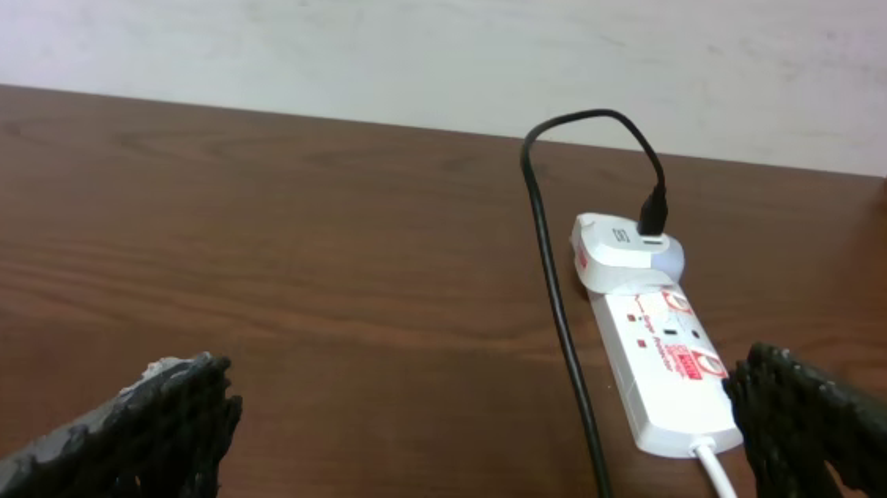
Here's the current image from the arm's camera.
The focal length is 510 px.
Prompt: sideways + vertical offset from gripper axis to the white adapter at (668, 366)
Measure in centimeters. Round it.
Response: right: 12 centimeters, down: 14 centimeters

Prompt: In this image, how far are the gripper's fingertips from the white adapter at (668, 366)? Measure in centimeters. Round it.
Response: 24 centimeters

